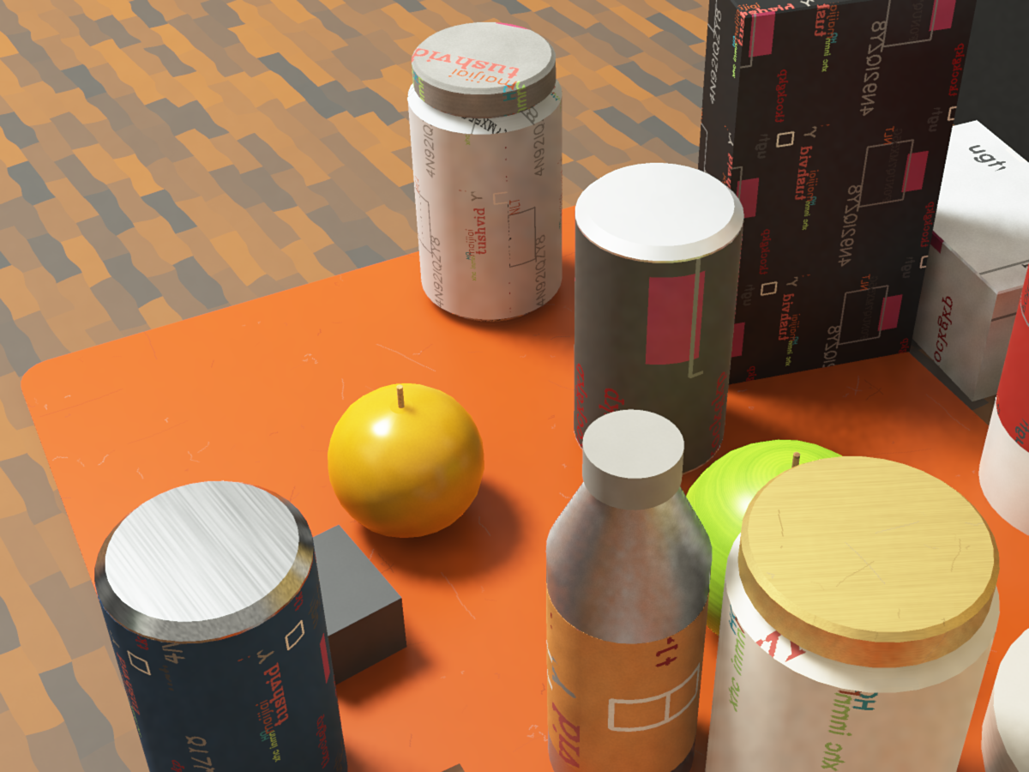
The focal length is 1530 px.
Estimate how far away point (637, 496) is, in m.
0.446
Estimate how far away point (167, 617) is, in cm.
44.0
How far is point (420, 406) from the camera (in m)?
0.605
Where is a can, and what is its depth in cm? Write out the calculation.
Location: (222, 632)
Edge pixels: (114, 651), (324, 619)
Size in pixels = √((324 − 114)² + (651 − 619)²) = 212 px
Real size ≈ 6.4 cm
Distance from the camera = focal length × real size / size in pixels = 1530 × 6.4 / 212 = 46.2 cm
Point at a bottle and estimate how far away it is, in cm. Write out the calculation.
Location: (626, 605)
Edge pixels: (546, 591), (708, 591)
Size in pixels = 708 − 546 = 162 px
Real size ≈ 5.1 cm
Distance from the camera = focal length × real size / size in pixels = 1530 × 5.1 / 162 = 48.2 cm
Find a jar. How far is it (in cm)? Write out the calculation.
Location: (487, 169)
Edge pixels: (485, 22), (485, 321)
Size in pixels = 321 − 22 = 299 px
Real size ≈ 13.9 cm
Distance from the camera = focal length × real size / size in pixels = 1530 × 13.9 / 299 = 71.1 cm
